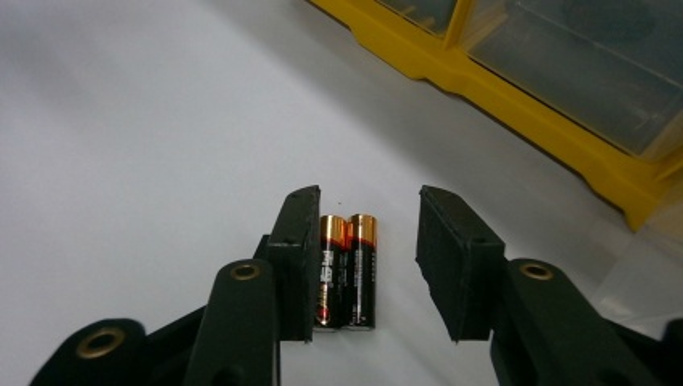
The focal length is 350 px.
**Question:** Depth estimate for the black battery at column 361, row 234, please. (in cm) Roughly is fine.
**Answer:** about 16 centimetres

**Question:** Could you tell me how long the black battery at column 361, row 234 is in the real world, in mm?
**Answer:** about 49 millimetres

